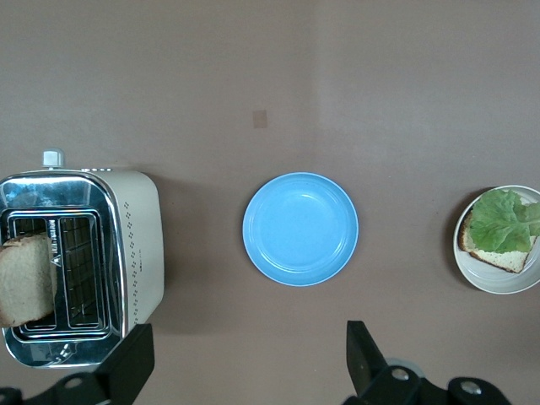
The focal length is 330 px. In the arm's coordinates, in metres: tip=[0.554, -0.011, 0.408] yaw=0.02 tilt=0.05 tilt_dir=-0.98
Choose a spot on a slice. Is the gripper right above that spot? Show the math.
Slice: at (27, 280)
Going straight down, the gripper lands at: (261, 212)
Gap right in the image ≈ -0.275 m
Gap up in the image ≈ -0.046 m
Image right, in the arm's axes = (cos(yaw), sin(yaw)) = (cos(0.02), sin(0.02)) = (1.000, 0.020)
Image up, in the arm's axes = (-sin(yaw), cos(yaw)) = (-0.020, 1.000)
Move = gap right × image right + gap up × image up = -0.275 × (1.000, 0.020) + (-0.046) × (-0.020, 1.000) = (-0.274, -0.051) m
New position = tip + move = (0.554, -0.011) + (-0.274, -0.051) = (0.280, -0.062) m
Length of the move = √((-0.274)² + (-0.051)²) = 0.279 m
Lined up (within 0.02 m)? 0.279 ≥ 0.02, so no
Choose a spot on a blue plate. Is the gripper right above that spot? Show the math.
Blue plate: at (300, 219)
Going straight down, the gripper lands at: (261, 212)
Gap right in the image ≈ 0.069 m
Gap up in the image ≈ -0.014 m
Image right, in the arm's axes = (cos(yaw), sin(yaw)) = (cos(0.02), sin(0.02)) = (1.000, 0.020)
Image up, in the arm's axes = (-sin(yaw), cos(yaw)) = (-0.020, 1.000)
Move = gap right × image right + gap up × image up = 0.069 × (1.000, 0.020) + (-0.014) × (-0.020, 1.000) = (0.069, -0.013) m
New position = tip + move = (0.554, -0.011) + (0.069, -0.013) = (0.623, -0.024) m
Length of the move = √(0.069² + (-0.013)²) = 0.070 m
Lined up (within 0.02 m)? 0.070 ≥ 0.02, so no
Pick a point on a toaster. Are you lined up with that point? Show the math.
Toaster: at (98, 215)
Going straight down, the gripper lands at: (261, 212)
Gap right in the image ≈ -0.193 m
Gap up in the image ≈ 0.027 m
Image right, in the arm's axes = (cos(yaw), sin(yaw)) = (cos(0.02), sin(0.02)) = (1.000, 0.020)
Image up, in the arm's axes = (-sin(yaw), cos(yaw)) = (-0.020, 1.000)
Move = gap right × image right + gap up × image up = -0.193 × (1.000, 0.020) + 0.027 × (-0.020, 1.000) = (-0.194, 0.023) m
New position = tip + move = (0.554, -0.011) + (-0.194, 0.023) = (0.360, 0.012) m
Length of the move = √((-0.194)² + 0.023²) = 0.195 m
Lined up (within 0.02 m)? 0.195 ≥ 0.02, so no
